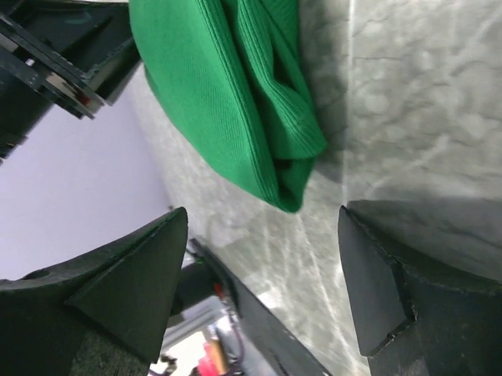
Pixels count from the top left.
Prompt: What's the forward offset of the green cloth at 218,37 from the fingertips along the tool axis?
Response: 0.029 m

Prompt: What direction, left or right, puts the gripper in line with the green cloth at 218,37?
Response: Left

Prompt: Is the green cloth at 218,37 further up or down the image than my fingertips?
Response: Up

